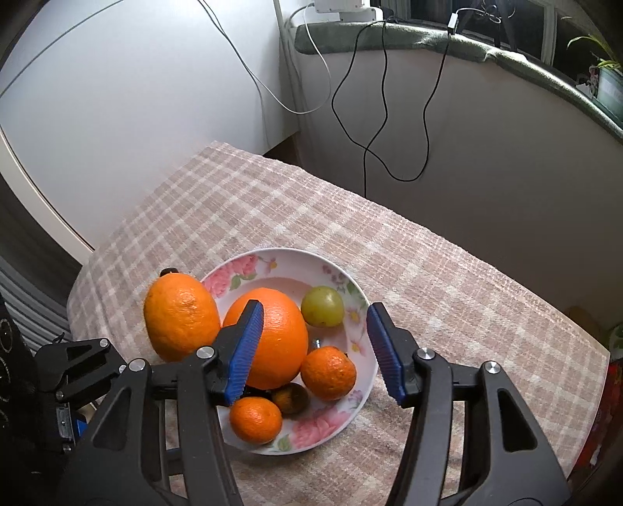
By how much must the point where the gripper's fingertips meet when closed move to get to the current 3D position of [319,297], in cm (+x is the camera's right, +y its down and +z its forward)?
(0.4, 0.2, 4.9)

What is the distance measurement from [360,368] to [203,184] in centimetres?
35.0

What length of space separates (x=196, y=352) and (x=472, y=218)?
583mm

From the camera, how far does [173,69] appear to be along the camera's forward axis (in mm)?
303

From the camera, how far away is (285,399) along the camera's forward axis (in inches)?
5.80

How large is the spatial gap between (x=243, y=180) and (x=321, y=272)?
21.4 centimetres

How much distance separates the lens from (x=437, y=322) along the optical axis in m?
0.192

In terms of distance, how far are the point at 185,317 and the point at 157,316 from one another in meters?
0.020

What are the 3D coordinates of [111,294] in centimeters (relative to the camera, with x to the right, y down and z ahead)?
(-29.7, 7.1, 25.4)

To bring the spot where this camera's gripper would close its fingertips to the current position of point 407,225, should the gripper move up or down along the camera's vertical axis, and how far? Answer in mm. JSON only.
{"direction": "up", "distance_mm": 60}

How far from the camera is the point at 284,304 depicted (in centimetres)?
16.2

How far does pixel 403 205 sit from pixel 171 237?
533 millimetres

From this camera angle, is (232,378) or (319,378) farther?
(319,378)

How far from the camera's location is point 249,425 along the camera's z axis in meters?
0.118

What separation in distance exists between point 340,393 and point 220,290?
144 millimetres

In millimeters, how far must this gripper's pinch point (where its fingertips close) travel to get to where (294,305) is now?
43

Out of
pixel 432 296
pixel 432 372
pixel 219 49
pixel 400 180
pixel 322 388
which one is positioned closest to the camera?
pixel 432 372

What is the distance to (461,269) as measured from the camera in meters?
0.217

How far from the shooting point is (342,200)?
29.4 cm

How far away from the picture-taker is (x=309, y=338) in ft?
0.639

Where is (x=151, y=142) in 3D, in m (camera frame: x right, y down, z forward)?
(-0.312, -0.200, 0.355)

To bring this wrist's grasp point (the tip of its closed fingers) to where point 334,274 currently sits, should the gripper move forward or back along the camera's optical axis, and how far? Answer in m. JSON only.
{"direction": "forward", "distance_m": 0.073}

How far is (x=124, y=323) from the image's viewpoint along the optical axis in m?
0.226

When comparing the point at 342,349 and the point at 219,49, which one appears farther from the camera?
the point at 219,49

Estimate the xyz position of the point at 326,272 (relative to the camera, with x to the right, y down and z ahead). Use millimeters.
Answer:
(11, 22, 206)

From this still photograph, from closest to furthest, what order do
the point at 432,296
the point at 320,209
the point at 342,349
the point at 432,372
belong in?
1. the point at 432,372
2. the point at 342,349
3. the point at 432,296
4. the point at 320,209

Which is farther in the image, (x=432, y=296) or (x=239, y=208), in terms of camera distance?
(x=239, y=208)
